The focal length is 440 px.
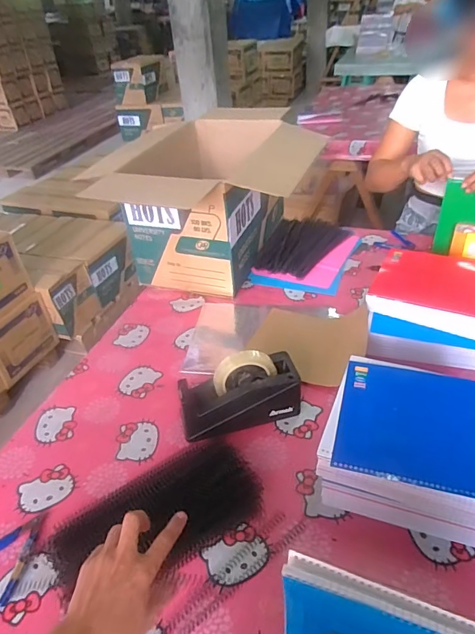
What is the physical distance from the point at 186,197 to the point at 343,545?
71.4 cm

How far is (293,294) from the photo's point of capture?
106.7 centimetres

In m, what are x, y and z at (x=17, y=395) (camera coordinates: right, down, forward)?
(-1.097, 0.390, 2.177)

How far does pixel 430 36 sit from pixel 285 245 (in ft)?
2.00

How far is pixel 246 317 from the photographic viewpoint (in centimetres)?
106.4

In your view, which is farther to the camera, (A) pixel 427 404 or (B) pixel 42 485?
(B) pixel 42 485

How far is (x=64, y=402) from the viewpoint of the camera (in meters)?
0.84

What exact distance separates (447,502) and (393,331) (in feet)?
1.25

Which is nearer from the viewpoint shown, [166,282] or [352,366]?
[352,366]

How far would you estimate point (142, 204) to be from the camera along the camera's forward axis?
98.1 centimetres

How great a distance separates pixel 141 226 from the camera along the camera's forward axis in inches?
40.68

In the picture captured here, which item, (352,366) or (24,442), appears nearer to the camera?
(352,366)

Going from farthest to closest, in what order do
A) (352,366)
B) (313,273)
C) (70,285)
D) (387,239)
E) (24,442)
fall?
(70,285), (387,239), (313,273), (24,442), (352,366)

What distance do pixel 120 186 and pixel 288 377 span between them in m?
0.56

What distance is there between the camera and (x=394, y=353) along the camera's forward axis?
0.85 metres

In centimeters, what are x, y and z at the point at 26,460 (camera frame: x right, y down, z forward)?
(-35.8, 24.3, 74.1)

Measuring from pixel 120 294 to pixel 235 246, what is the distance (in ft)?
5.86

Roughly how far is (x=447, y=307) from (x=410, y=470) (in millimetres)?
388

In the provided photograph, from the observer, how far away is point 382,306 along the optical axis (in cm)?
86.5

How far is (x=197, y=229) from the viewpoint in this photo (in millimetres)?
980

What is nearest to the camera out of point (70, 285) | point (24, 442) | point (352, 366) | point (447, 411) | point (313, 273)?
point (447, 411)

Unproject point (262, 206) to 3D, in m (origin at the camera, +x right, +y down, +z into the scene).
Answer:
(0.065, -0.290, 1.154)

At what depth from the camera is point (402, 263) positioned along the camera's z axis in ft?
3.15
